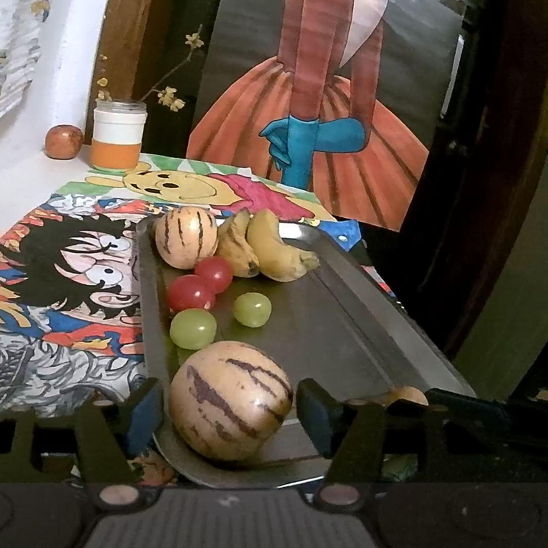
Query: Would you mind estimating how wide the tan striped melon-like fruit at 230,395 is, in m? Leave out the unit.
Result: 0.046
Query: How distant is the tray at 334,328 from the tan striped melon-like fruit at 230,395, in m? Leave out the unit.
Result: 0.160
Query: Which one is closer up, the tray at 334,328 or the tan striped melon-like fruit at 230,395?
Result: tan striped melon-like fruit
